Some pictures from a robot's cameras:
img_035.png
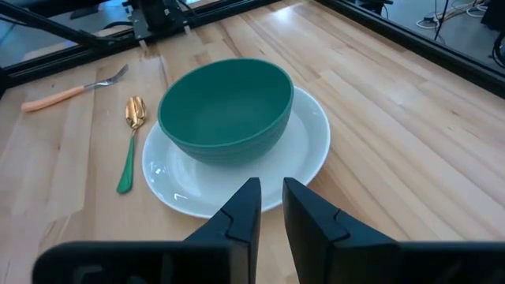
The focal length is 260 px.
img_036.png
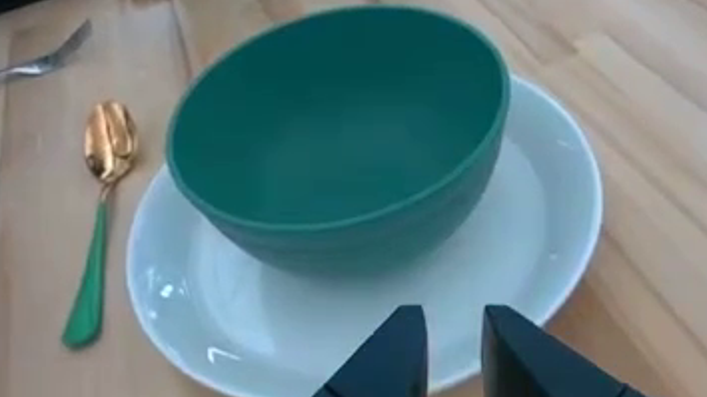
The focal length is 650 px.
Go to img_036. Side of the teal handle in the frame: left.
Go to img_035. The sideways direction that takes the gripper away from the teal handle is right.
